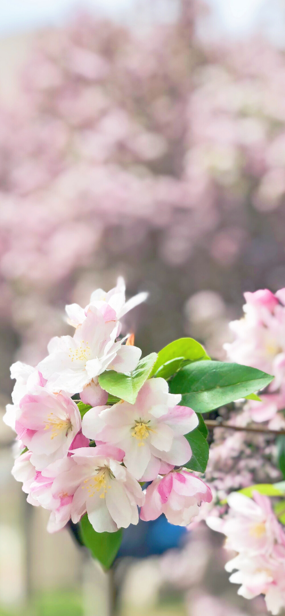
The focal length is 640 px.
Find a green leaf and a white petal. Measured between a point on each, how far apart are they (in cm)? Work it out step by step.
Green leaf: at (215, 383), depth: about 26.6 cm
White petal: at (119, 504), depth: about 24.9 cm
Gap across the image: about 6.0 cm
Depth gap = 26.6 - 24.9 = 1.7 cm
Straight-line distance = sqrt(gap across the image^2 + depth gap^2) = sqrt(6.0^2 + 1.7^2) = 6.2 cm
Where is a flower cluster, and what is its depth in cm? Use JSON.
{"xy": [102, 430], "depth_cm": 24.1}
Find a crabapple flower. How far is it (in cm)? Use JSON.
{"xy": [145, 429], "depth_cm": 24.6}
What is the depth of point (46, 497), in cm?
24.7
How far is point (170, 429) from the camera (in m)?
0.242
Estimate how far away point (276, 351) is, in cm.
36.0
